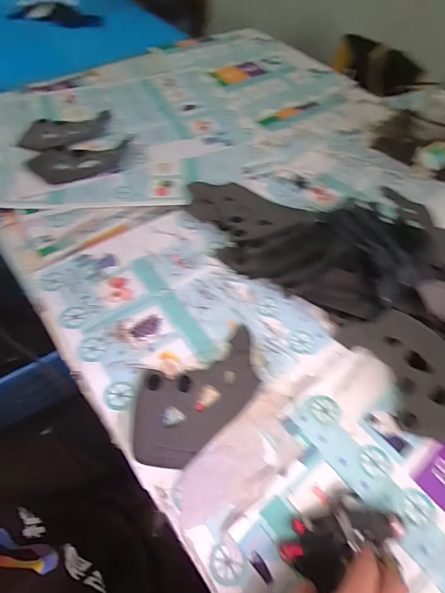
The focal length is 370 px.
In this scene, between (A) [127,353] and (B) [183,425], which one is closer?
(B) [183,425]

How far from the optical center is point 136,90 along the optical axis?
3.096 ft

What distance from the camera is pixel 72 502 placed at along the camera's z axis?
23.64 inches

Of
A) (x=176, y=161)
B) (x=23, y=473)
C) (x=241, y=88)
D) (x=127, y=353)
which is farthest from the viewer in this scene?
(x=241, y=88)

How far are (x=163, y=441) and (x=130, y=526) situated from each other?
0.253 metres

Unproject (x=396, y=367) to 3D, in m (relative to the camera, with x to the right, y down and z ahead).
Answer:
(0.240, 0.097, 0.517)

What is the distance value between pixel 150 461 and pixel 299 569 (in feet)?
0.641

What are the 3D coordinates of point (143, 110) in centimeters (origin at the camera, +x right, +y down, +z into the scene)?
(-19.5, -45.7, 92.2)

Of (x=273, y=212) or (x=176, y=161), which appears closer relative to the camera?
(x=273, y=212)

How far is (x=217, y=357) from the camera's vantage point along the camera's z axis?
1.787 feet

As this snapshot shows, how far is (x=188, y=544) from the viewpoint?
0.415m

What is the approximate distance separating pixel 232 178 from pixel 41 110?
1.692 ft

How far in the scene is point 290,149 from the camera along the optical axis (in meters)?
0.872

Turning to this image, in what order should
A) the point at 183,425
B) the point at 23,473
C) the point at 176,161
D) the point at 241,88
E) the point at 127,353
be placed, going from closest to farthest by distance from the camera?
the point at 183,425
the point at 127,353
the point at 23,473
the point at 176,161
the point at 241,88

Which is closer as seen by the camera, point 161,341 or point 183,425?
point 183,425

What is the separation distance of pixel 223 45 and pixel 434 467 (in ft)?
4.259

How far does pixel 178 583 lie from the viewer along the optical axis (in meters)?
0.551

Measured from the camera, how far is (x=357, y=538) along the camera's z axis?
0.409 metres

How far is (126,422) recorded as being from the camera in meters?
0.475

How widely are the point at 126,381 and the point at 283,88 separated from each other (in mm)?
907

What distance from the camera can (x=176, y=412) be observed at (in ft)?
1.614

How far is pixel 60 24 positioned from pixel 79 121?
63.6 centimetres

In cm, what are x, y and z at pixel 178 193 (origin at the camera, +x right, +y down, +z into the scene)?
(-8.4, -19.8, 72.2)
